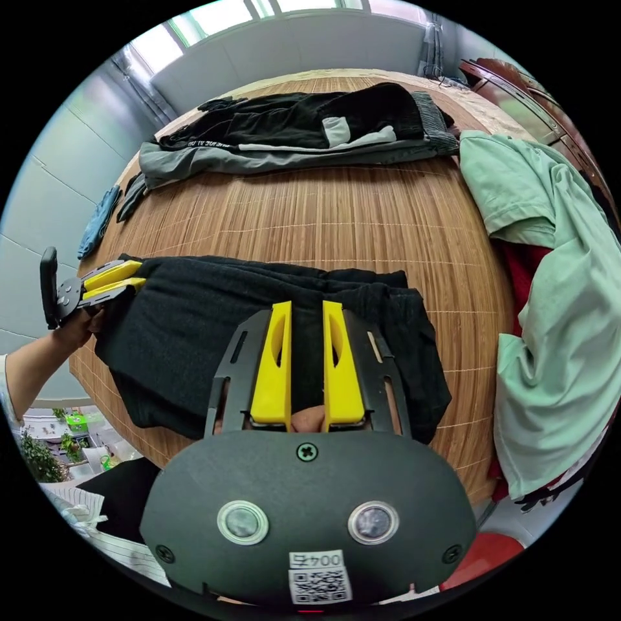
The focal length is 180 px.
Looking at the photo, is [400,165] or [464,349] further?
[400,165]

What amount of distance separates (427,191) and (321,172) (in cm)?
18.5

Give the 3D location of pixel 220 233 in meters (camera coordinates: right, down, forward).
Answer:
(-0.156, -0.140, 0.266)

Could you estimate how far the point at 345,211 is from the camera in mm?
238

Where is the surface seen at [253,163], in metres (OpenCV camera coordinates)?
(-0.109, -0.283, 0.255)

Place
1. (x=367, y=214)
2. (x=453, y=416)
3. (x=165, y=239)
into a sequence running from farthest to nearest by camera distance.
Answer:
(x=165, y=239) → (x=367, y=214) → (x=453, y=416)

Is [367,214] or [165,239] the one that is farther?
[165,239]

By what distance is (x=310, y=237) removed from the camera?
0.240m

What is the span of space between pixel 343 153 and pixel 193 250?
309 millimetres

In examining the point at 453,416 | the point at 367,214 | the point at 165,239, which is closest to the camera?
the point at 453,416

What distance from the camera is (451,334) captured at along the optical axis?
0.187 metres

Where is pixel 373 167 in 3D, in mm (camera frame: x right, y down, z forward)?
(108, -260, 245)

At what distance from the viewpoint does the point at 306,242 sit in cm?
24.0

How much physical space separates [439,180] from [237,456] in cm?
41.9

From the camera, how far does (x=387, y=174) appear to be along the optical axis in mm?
239

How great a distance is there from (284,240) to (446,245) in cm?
23.6

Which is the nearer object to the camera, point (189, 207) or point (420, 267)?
point (420, 267)

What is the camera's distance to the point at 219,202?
279 millimetres

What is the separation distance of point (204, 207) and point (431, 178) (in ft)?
1.433

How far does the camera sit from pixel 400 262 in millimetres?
215

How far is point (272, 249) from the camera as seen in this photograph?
24.7cm

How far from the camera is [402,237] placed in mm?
220

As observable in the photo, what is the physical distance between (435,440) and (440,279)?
0.214 meters
